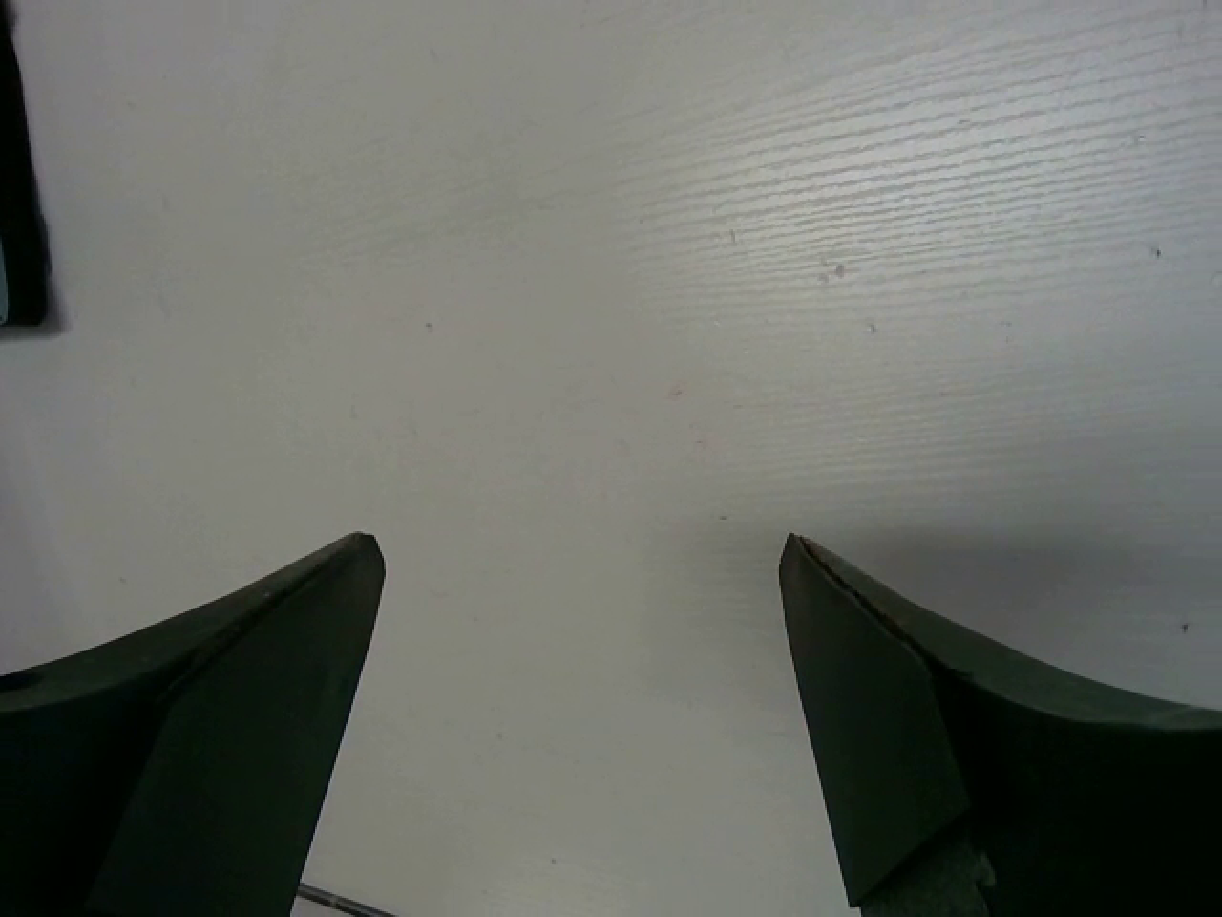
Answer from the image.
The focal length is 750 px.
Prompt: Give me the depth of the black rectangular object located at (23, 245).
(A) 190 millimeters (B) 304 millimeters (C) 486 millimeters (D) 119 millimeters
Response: C

